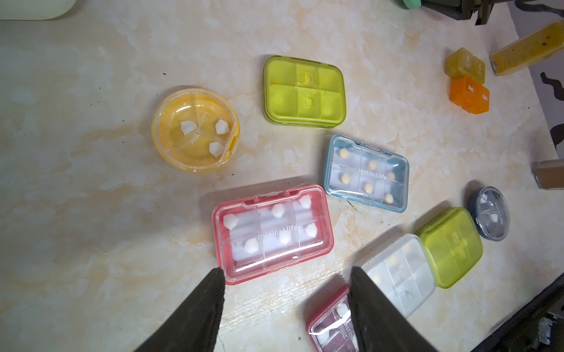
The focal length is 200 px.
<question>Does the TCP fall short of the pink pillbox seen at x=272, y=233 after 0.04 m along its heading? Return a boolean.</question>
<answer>True</answer>
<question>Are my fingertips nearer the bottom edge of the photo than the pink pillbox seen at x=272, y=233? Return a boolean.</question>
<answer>True</answer>
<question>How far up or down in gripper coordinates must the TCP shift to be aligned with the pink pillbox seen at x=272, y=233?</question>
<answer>Down by 0.046 m</answer>
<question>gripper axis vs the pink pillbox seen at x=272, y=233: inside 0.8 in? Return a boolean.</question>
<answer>False</answer>
